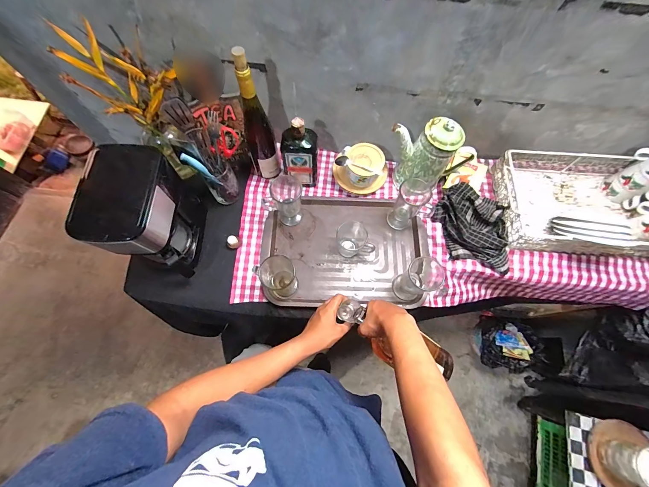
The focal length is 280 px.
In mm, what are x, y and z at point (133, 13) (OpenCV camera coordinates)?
(-368, -443, 530)

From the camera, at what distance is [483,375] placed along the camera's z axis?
132.8 centimetres

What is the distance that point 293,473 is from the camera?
9.41 inches

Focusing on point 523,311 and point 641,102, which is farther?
point 523,311

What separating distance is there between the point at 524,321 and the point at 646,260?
648 mm

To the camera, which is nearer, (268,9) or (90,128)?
(268,9)

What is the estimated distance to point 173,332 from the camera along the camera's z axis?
1.31 m

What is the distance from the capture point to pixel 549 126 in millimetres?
699

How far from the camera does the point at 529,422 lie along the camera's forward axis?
1.26m

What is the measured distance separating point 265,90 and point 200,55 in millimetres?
149

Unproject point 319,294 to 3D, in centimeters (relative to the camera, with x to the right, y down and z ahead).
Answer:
(-1.3, 13.1, 70.7)

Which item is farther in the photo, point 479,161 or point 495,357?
point 495,357

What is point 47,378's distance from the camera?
49.41 inches

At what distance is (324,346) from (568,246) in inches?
25.97

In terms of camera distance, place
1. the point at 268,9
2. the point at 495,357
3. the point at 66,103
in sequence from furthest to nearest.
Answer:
the point at 495,357 > the point at 66,103 > the point at 268,9

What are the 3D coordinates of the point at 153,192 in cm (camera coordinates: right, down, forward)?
(-31.9, -9.4, 51.4)

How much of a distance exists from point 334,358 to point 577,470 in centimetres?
91.1

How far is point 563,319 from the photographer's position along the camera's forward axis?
107.1 cm

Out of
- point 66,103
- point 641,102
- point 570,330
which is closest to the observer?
point 641,102

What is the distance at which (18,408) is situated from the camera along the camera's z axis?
1198 mm

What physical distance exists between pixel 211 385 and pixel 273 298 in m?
0.32

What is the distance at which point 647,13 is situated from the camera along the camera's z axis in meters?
0.46

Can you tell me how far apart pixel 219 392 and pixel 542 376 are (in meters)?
1.39
